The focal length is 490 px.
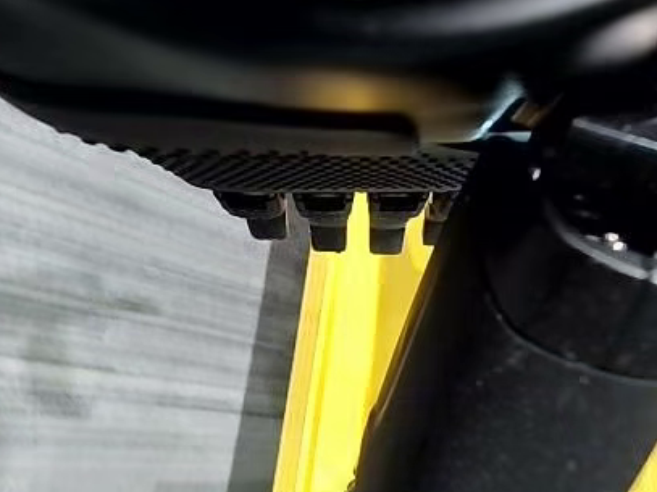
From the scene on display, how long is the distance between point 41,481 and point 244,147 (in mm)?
617

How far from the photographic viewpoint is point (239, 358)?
0.707 m

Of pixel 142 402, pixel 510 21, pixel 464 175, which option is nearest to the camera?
pixel 510 21

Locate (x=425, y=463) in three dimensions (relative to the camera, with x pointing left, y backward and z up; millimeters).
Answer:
(-12, -59, -27)

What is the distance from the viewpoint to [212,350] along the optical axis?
0.683 m

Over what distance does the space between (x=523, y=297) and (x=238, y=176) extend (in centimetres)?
5.8

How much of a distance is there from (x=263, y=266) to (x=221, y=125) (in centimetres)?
69.7

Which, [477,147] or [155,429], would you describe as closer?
[477,147]

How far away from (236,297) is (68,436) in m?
0.260

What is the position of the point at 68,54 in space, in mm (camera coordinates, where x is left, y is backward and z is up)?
(27, -56, 20)

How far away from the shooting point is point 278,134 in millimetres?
68

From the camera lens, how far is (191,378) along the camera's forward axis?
658 millimetres

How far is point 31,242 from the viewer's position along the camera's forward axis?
57.6 centimetres

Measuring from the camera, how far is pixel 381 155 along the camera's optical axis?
75 mm

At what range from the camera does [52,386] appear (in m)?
0.565

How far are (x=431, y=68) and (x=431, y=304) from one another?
0.088 feet

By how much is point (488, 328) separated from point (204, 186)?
62mm

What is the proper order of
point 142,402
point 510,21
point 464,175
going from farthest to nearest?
point 142,402, point 464,175, point 510,21

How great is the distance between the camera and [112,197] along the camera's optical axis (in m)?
0.636

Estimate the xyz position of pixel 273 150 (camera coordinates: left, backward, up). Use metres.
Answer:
(0.008, -0.077, 0.014)

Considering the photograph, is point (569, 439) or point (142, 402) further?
point (142, 402)

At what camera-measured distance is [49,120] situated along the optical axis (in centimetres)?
6.6

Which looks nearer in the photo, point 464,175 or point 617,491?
point 617,491
